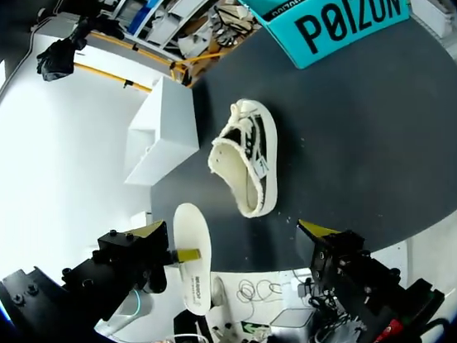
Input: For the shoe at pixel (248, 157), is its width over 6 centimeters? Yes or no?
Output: Yes.
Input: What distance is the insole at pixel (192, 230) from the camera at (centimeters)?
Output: 31.5 centimeters.
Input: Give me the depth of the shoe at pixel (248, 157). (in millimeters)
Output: 298 millimeters.
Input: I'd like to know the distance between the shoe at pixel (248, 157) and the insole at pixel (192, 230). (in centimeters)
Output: 17.6 centimeters.
